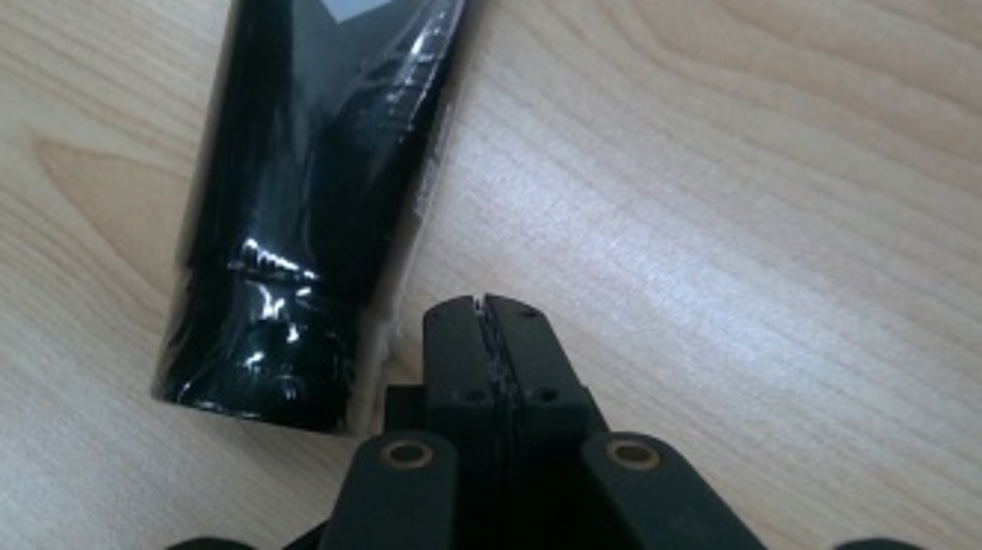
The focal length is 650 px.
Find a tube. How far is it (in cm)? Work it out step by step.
Pixel: (323, 149)
Opposite edges: (201, 152), (417, 202)
Size in pixels = sqrt((417 - 201)^2 + (202 - 152)^2) = 222 px
Actual size ≈ 4.0 cm
Distance from the camera = focal length * actual size / size in pixels = 650 * 4.0 / 222 = 11.7 cm
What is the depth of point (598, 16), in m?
0.139
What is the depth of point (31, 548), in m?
0.136
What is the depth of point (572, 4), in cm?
14.0
